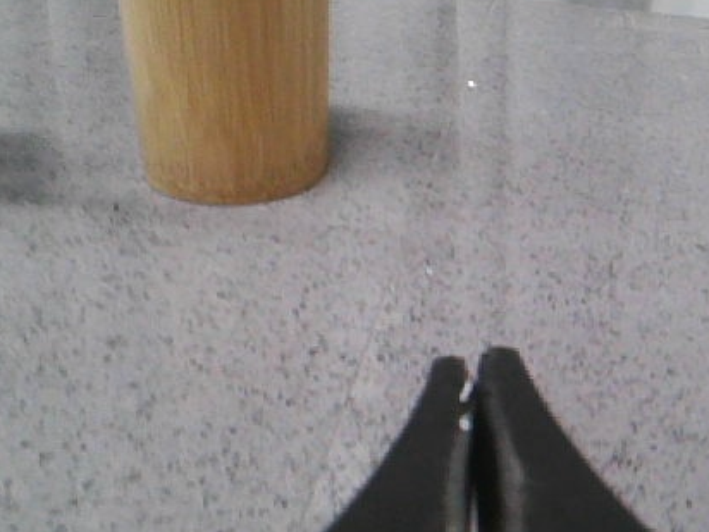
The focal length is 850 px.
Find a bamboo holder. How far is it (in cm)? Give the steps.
Pixel: (219, 26)
Edges: (122, 30), (328, 26)
Apparent size = √((328 − 122)² + (30 − 26)²) = 206 px
Physical size ≈ 7.8 cm
Depth = focal length × physical size ÷ apparent size = 850 × 7.8 ÷ 206 = 32.2 cm
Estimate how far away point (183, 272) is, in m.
0.308
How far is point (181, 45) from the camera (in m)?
0.317
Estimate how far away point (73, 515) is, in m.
0.214
